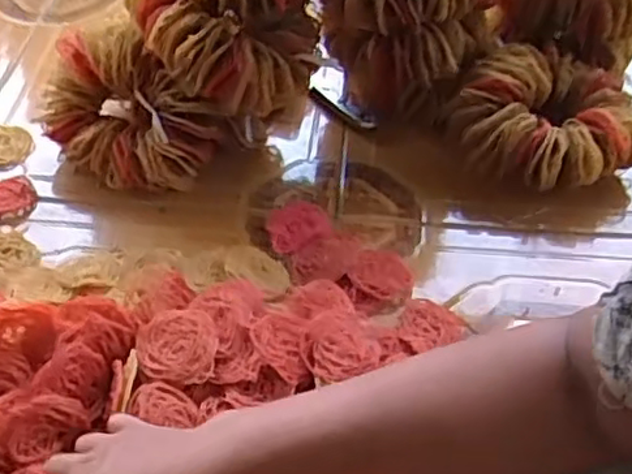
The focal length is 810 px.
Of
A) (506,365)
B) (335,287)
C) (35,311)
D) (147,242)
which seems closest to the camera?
(506,365)

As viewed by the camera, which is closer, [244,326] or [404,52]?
[244,326]

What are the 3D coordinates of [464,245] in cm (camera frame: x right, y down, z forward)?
(14.2, 0.8, 77.0)

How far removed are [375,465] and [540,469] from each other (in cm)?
9.0

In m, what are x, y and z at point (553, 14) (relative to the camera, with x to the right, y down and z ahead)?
(0.248, -0.232, 0.841)

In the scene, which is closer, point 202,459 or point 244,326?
point 202,459

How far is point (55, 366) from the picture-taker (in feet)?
1.947

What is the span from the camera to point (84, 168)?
806 mm

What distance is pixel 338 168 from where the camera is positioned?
83.3cm

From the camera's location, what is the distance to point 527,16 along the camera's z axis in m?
0.847

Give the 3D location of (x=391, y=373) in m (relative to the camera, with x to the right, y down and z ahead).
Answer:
(0.043, 0.078, 0.460)

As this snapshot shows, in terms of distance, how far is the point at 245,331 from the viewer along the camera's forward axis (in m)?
0.622

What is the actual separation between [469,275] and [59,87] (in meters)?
0.434

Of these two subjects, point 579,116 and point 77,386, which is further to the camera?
point 579,116

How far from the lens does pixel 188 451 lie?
0.462 meters

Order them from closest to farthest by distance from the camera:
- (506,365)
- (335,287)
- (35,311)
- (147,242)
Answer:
(506,365) → (35,311) → (335,287) → (147,242)

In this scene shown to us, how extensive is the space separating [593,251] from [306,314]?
29.7 centimetres

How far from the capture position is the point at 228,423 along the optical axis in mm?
465

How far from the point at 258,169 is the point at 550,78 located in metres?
0.305

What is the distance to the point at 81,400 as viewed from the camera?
0.598m

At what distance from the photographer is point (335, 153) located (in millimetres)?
846

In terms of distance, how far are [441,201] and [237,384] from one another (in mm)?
306

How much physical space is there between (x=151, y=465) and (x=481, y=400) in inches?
7.58
